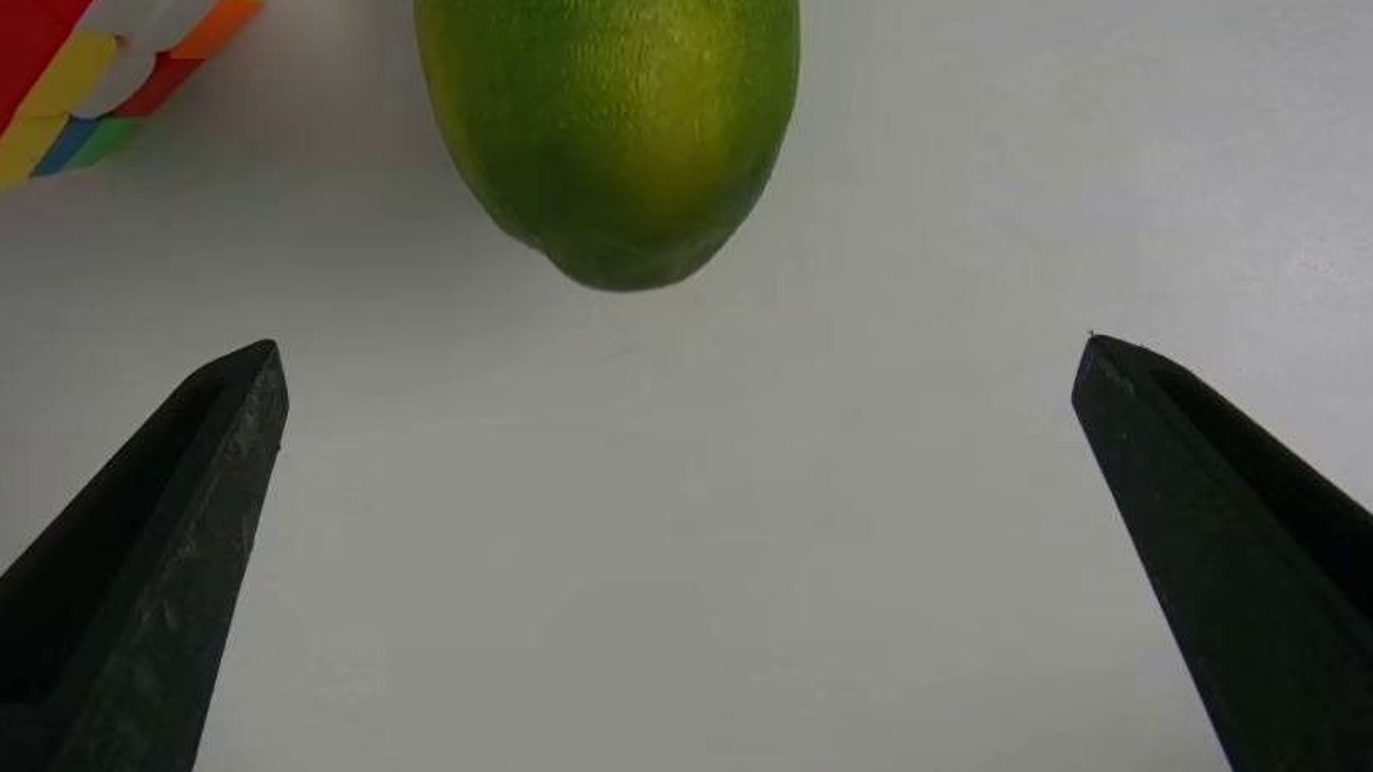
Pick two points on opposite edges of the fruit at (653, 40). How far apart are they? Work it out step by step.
Actual size: about 6.2 cm
Edge pixels: (419, 40), (797, 40)
Size in the image = 797 - 419 = 378 px
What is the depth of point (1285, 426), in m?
0.23
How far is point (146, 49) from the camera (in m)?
0.20
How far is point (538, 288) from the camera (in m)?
0.24
